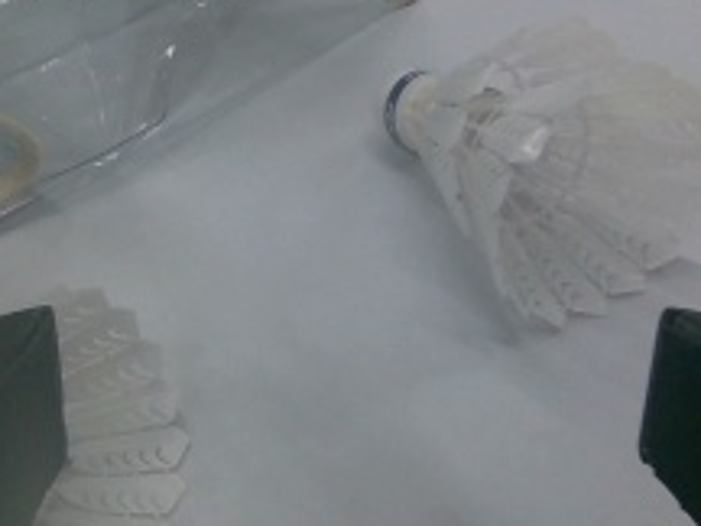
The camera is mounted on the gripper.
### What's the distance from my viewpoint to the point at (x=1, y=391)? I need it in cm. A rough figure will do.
7

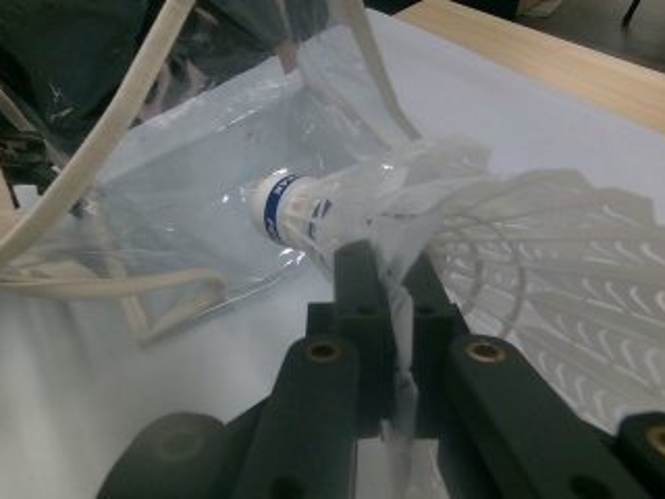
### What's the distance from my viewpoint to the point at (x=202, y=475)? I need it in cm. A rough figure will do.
5

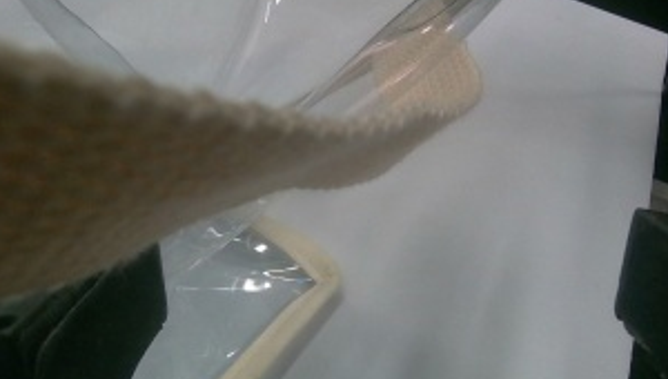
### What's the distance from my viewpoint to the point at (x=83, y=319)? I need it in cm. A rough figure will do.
7

